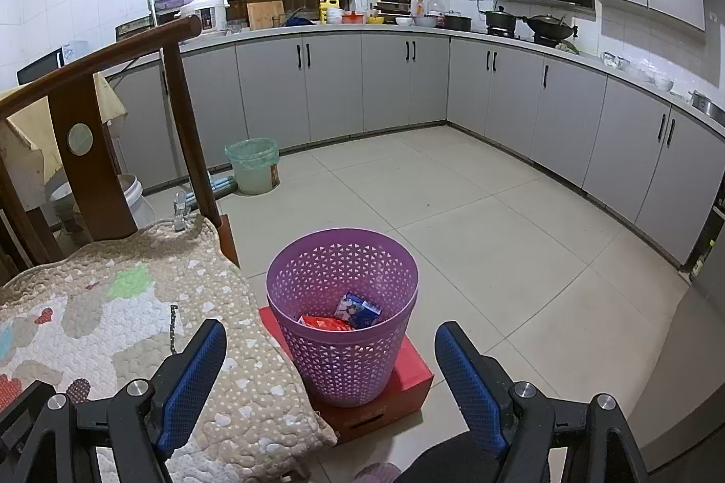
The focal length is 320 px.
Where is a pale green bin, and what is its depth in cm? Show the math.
Position in the image: (252, 166)
Edge pixels: (233, 173), (279, 158)
Span in the image = √((279 - 233)² + (173 - 158)²) = 48 px
Real span ≈ 22.9 cm
Depth = focal length · real span / span in the image = 320 · 22.9 / 48 = 152.7 cm
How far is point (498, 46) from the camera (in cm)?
151.7
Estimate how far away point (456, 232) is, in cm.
118.9
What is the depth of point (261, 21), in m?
1.777
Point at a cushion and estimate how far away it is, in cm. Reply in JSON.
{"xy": [130, 325], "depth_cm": 34.4}
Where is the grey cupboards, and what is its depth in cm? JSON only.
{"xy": [387, 85], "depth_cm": 188.6}
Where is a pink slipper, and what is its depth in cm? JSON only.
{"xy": [366, 481], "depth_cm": 46.4}
